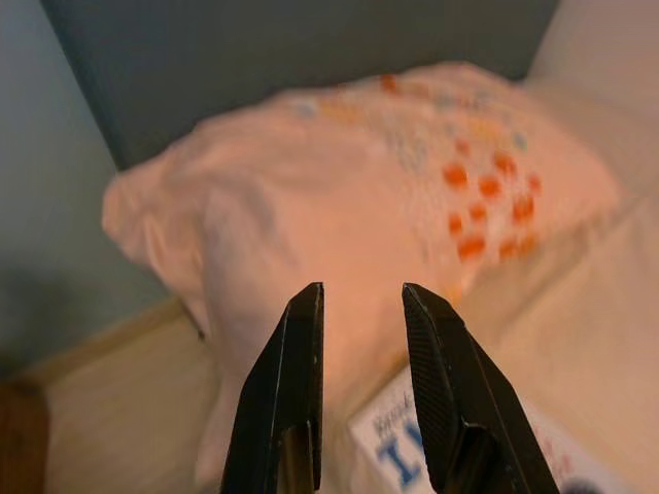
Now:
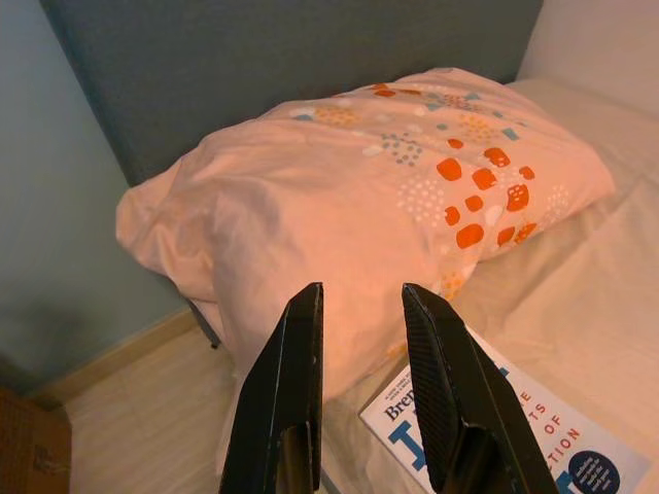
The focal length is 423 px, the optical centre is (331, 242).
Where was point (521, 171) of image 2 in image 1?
[527, 180]
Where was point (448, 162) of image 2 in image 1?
[453, 166]
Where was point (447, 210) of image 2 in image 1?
[449, 218]
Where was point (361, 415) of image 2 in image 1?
[348, 425]
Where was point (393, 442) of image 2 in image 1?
[379, 454]
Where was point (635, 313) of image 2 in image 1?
[634, 333]
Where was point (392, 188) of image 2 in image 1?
[394, 192]
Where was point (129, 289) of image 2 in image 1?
[116, 276]
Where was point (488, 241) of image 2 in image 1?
[489, 252]
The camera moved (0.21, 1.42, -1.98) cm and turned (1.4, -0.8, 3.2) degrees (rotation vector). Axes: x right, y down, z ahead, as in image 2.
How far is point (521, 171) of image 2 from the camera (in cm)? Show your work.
Same point in image 1: (527, 180)
Lens distortion: small
Without the rotation = (527, 180) rotated by (-1.4, 0.8, -3.2) degrees = (530, 179)
Parallax in x = 530 - 521 = 9 px, too small to triangulate
Estimated depth ≈ 52.7 cm
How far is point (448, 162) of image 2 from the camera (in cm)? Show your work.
Same point in image 1: (453, 166)
Lens distortion: small
Without the rotation = (453, 166) rotated by (-1.4, 0.8, -3.2) degrees = (455, 169)
Parallax in x = 455 - 448 = 7 px, too small to triangulate
Estimated depth ≈ 49.7 cm
